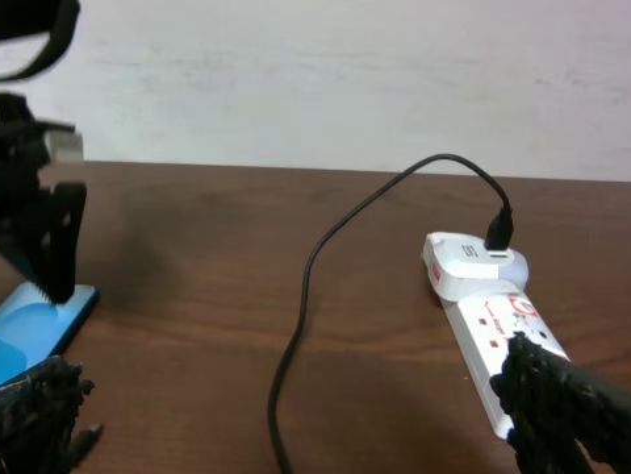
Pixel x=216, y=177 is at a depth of 58.1 cm.
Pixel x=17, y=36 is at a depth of 22.1 cm.
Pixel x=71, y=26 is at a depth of 23.9 cm.
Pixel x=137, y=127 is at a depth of 58.4 cm.
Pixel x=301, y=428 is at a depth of 27.1 cm.
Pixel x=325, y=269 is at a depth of 41.6 cm.
